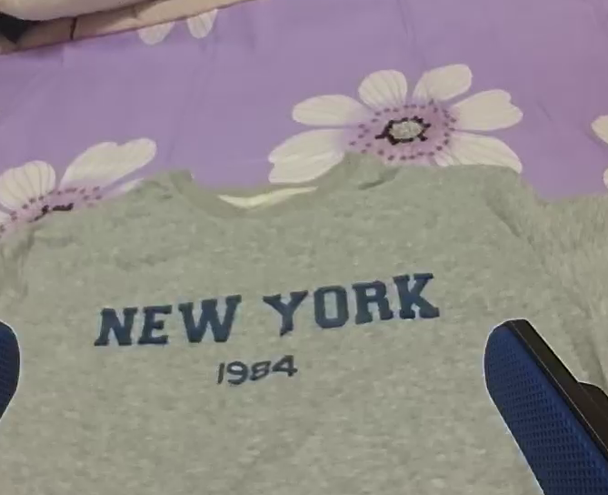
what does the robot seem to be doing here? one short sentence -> It seems to be handling a top laid out on a bed, maybe to fold it.
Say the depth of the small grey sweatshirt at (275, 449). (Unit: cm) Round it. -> Roughly 28 centimetres
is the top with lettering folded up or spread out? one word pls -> Spread
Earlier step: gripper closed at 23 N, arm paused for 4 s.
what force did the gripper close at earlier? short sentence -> The gripper closed at 23 N.
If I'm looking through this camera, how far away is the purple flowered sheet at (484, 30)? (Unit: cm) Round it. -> Roughly 60 centimetres
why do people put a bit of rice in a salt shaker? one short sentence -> The rice soaks up moisture so the salt doesn't clump.
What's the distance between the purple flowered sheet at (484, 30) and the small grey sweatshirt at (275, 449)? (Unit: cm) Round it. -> Roughly 53 centimetres
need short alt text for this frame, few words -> Grey New York top on floral sheet
